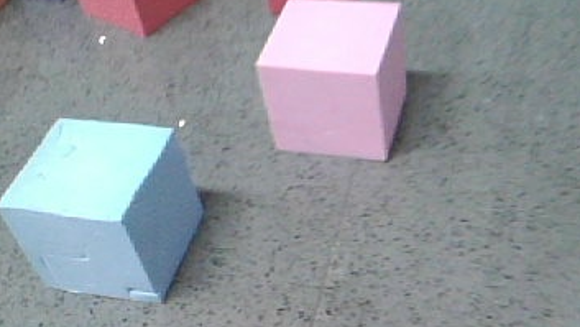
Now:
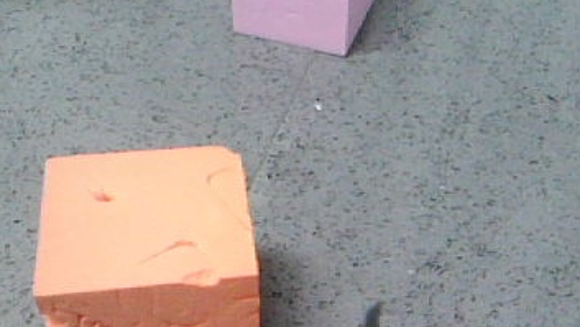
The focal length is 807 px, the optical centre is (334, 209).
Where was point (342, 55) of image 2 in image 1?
[383, 160]
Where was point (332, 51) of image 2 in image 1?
[373, 158]
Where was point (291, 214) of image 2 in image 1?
out of view
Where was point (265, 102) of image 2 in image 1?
[315, 228]
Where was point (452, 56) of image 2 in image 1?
[492, 144]
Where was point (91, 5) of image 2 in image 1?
hidden
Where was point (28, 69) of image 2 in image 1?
hidden
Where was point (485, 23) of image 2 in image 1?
[521, 99]
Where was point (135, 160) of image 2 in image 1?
out of view
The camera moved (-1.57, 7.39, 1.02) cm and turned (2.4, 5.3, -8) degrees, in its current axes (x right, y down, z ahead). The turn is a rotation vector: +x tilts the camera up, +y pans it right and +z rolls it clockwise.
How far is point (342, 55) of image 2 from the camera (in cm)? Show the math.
Match in image 1: (383, 160)
Lens distortion: small
Corrected for the turn = (383, 160) rotated by (-2.4, -5.3, 8) degrees = (312, 196)
Shift in y = 196 − 55 = 141 px
Pixels from centre = 196 − 209 = -13 px
Depth = (focal length × move down − pixels from centre × move ahead) / shift = (807 × 7.39 − (-13) × 1.02) / 141 = (5963.73 − (-13.26)) / 141 = 5976.99 / 141 = 42.4 cm
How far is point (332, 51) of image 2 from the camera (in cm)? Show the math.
Match in image 1: (373, 158)
Lens distortion: small
Corrected for the turn = (373, 158) rotated by (-2.4, -5.3, 8) degrees = (303, 193)
Shift in y = 193 − 51 = 142 px
Pixels from centre = 193 − 209 = -16 px
Depth = (focal length × move down − pixels from centre × move ahead) / shift = (807 × 7.39 − (-16) × 1.02) / 142 = (5963.73 − (-16.32)) / 142 = 5980.05 / 142 = 42.1 cm
